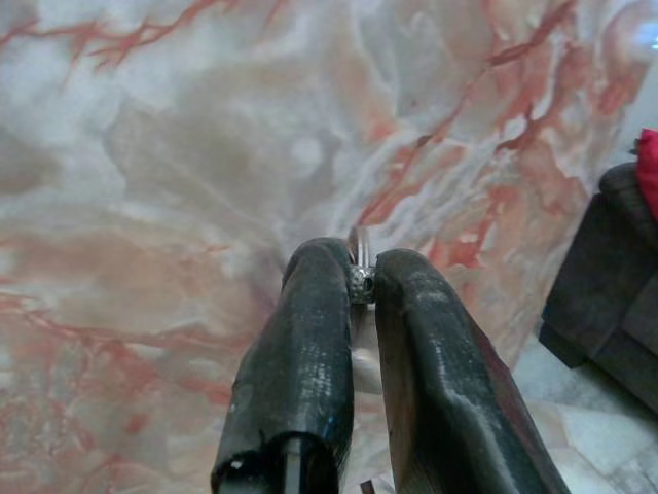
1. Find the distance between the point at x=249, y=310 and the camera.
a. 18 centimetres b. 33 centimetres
b.
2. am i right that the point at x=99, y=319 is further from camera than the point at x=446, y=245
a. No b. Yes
a.
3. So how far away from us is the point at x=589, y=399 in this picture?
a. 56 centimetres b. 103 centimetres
b.
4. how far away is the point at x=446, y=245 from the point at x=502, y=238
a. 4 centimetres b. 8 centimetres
b.
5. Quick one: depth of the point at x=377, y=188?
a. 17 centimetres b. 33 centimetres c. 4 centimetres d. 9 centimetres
b.
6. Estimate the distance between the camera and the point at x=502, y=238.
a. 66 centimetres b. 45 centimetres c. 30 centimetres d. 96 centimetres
b.
